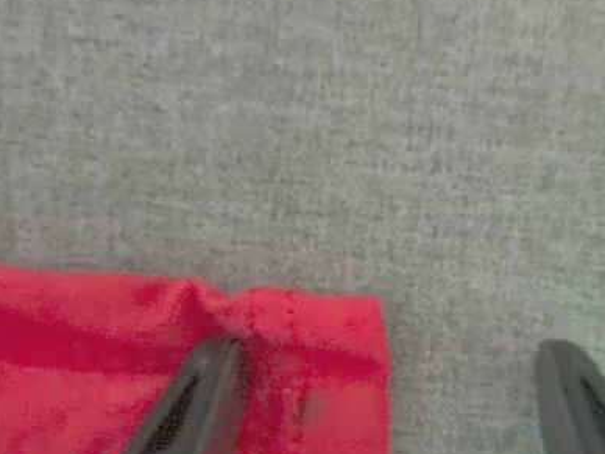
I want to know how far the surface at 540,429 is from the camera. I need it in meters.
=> The camera is 0.092 meters from the surface at 540,429.
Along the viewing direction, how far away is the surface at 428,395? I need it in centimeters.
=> Estimated at 10.1 centimeters.
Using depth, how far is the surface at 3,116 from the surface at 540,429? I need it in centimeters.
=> The distance is about 7.7 centimeters.
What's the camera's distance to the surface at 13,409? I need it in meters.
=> 0.098 meters or so.
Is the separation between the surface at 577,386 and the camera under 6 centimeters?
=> no
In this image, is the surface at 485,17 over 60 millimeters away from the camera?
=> yes
